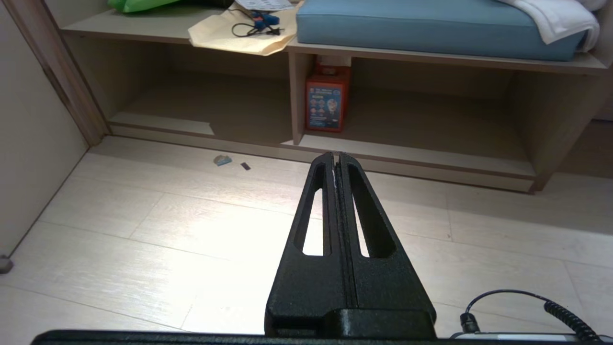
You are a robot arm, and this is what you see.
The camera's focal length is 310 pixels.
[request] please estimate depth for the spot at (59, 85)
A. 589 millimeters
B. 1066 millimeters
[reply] B.
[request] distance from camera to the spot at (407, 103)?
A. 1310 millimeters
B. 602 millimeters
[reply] A.
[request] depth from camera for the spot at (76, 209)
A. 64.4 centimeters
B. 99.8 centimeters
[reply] B.
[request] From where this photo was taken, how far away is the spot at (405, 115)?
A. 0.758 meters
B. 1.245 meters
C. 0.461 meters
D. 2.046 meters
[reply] B.
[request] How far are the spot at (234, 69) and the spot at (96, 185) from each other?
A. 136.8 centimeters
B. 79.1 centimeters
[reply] B.
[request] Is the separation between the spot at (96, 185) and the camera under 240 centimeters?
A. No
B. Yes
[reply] B.
